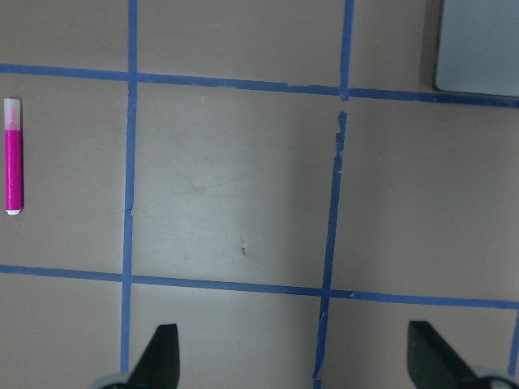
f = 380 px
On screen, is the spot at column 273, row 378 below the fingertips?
Yes.
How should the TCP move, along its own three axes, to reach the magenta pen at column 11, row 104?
Should be 29.7 cm left, 13.0 cm up and 27.7 cm forward.
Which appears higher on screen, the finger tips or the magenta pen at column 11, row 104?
In the photo, the magenta pen at column 11, row 104 appears higher than the finger tips.
